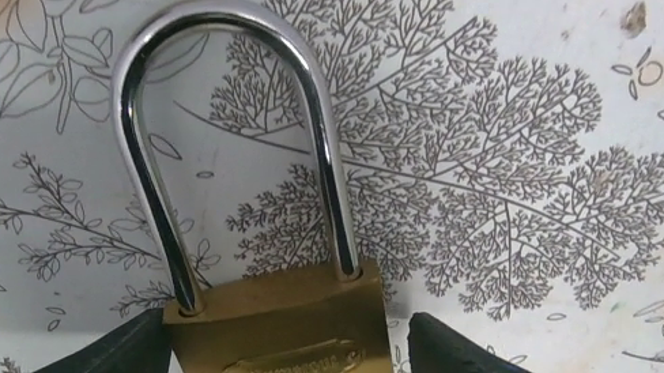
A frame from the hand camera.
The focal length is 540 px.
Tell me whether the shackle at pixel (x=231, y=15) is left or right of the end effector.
left
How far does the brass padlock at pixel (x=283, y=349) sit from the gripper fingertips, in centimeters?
around 1.2 cm
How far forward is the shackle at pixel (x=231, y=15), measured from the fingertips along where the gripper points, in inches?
around 1.0 in
